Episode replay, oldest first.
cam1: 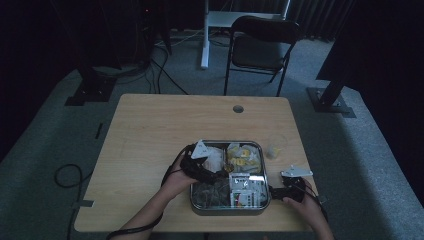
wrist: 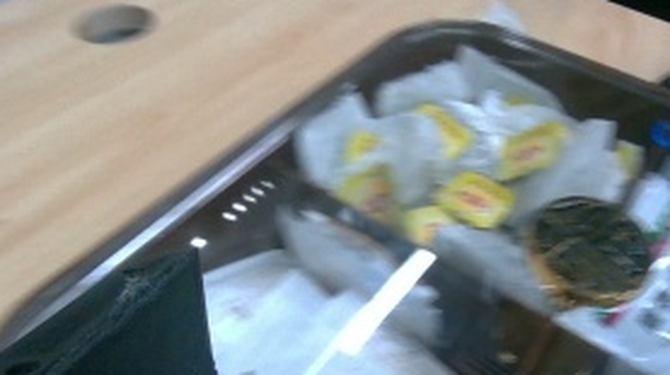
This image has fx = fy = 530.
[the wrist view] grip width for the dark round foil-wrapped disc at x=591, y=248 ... 3.2 centimetres.
